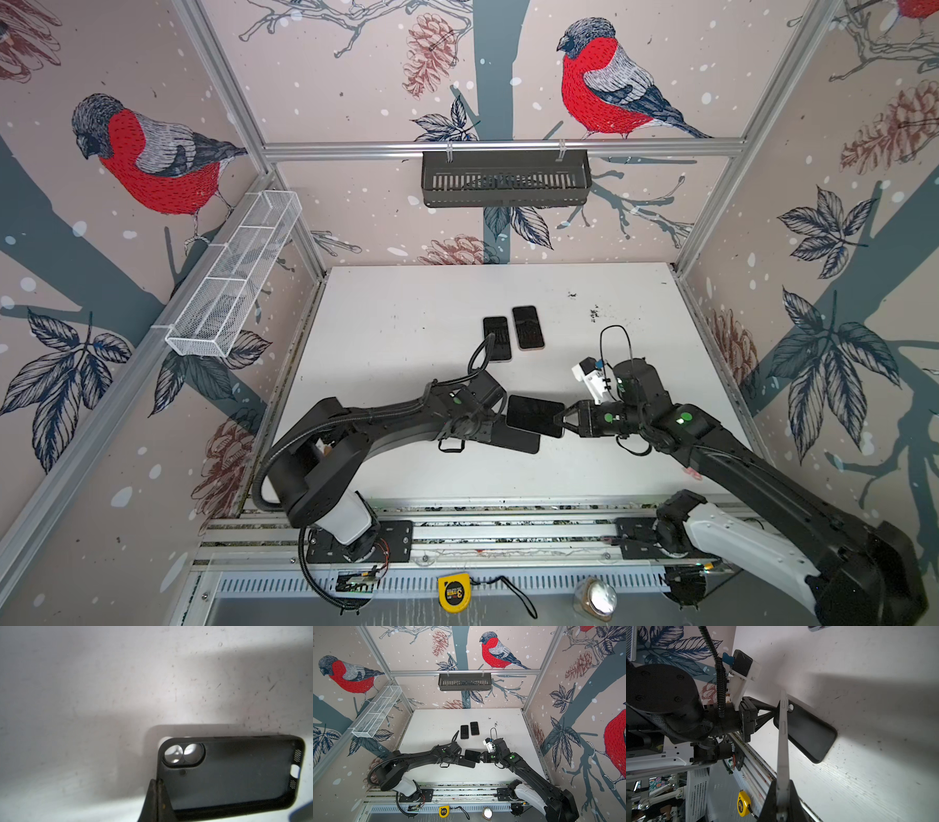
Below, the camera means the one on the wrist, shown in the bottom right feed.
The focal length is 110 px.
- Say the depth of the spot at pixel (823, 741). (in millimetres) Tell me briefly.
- The distance from the camera to the spot at pixel (823, 741) is 202 millimetres.
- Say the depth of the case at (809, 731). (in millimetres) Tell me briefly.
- The distance from the camera to the case at (809, 731) is 223 millimetres.
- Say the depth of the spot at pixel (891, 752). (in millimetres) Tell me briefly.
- The distance from the camera to the spot at pixel (891, 752) is 143 millimetres.
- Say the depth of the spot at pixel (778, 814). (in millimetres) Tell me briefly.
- The distance from the camera to the spot at pixel (778, 814) is 65 millimetres.
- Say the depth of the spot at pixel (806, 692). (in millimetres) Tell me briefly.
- The distance from the camera to the spot at pixel (806, 692) is 239 millimetres.
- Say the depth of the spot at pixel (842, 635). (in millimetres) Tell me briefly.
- The distance from the camera to the spot at pixel (842, 635) is 195 millimetres.
